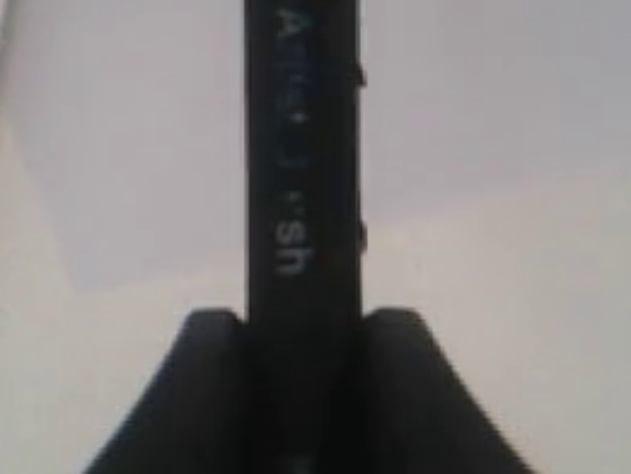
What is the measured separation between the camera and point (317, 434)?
0.103 metres

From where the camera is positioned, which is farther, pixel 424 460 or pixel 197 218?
pixel 197 218

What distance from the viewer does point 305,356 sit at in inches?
4.10

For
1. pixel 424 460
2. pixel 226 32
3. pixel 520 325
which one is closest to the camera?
pixel 424 460

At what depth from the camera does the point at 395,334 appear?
11.1 cm

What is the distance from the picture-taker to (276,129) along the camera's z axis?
0.104 metres

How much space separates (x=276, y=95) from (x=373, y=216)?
0.444 ft

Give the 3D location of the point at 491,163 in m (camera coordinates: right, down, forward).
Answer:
(0.034, -0.014, 0.232)

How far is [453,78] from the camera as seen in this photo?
0.738 ft

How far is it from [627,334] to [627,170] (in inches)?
1.41

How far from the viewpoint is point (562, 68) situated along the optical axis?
0.224 meters

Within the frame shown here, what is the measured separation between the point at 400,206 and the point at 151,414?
144 millimetres

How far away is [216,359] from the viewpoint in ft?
0.347

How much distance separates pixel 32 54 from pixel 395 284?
3.36 inches

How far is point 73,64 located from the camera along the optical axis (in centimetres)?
22.5

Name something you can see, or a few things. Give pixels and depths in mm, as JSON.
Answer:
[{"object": "brush", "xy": [296, 37], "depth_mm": 101}]

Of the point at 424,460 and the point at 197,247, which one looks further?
the point at 197,247

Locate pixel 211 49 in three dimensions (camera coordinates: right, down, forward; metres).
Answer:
(-0.020, -0.035, 0.223)
